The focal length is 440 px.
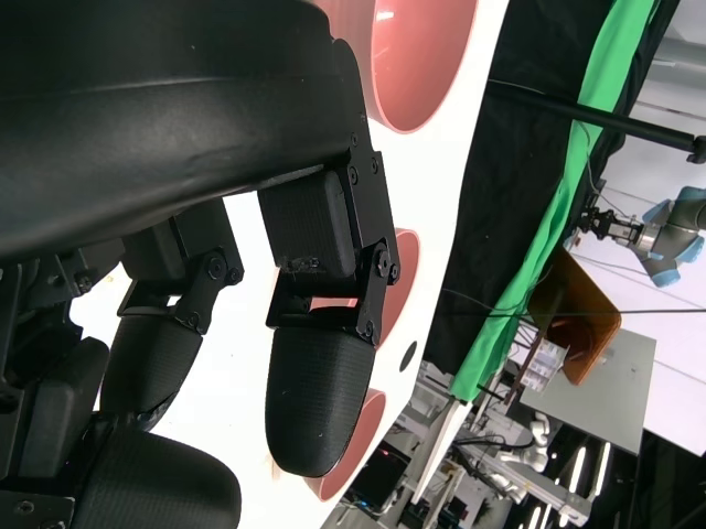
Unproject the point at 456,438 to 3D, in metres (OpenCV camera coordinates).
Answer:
(0.644, 1.153, 2.889)

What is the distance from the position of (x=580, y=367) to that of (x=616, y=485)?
5.289 meters

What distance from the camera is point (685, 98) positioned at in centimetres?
170.8

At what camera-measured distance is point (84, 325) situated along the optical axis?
186mm

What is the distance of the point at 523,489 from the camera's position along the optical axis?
2769mm

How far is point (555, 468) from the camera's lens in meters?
5.196

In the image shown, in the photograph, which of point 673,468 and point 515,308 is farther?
point 673,468

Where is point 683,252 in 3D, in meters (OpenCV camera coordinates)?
(0.851, -0.031, 1.136)

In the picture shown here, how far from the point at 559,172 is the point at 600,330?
47.4cm

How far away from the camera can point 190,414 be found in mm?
278

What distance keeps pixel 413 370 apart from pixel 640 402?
107.2 centimetres

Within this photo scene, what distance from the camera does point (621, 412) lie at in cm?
140.4

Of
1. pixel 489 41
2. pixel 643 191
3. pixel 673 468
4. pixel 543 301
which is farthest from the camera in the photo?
pixel 673 468

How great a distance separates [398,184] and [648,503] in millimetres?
5990

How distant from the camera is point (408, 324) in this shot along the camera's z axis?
65.4 cm

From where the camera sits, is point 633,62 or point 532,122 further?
point 633,62

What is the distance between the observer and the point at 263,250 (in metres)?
0.274

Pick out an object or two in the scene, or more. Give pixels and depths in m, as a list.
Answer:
- orange translucent panel [574,314]: 1.088 m
- green sheet [563,211]: 0.865 m
